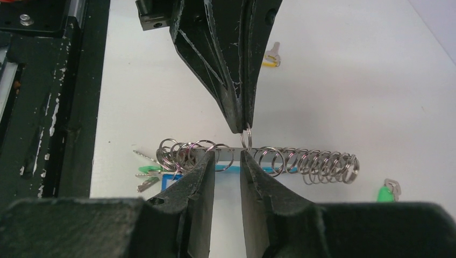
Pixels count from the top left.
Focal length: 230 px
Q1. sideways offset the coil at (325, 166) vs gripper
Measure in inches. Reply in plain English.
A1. Taken left-right from the claw, the coil at (325, 166) is located 3.0 inches right.

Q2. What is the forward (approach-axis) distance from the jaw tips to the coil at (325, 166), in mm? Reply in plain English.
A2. Projected onto the approach axis, the distance from the fingertips to the coil at (325, 166) comes to 10 millimeters.

